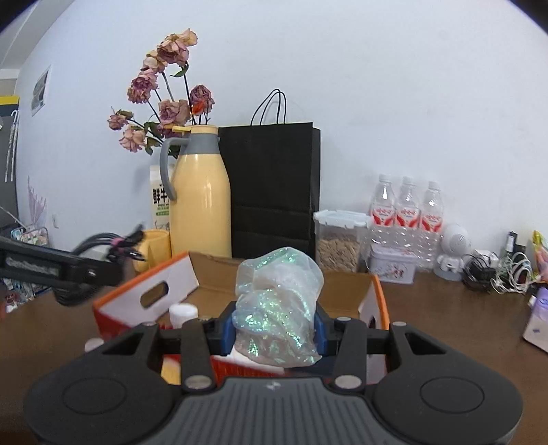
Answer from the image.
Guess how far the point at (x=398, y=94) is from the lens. The point at (x=398, y=94) sits about 54.0 centimetres away.
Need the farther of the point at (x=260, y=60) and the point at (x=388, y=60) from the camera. The point at (x=260, y=60) lies farther out.
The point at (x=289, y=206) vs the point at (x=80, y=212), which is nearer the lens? It's the point at (x=289, y=206).
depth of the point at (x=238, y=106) About 68.7 centimetres from the camera.
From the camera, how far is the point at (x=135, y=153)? It's roughly 85.4 centimetres from the lens.
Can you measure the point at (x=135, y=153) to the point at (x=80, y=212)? ~56.0 centimetres
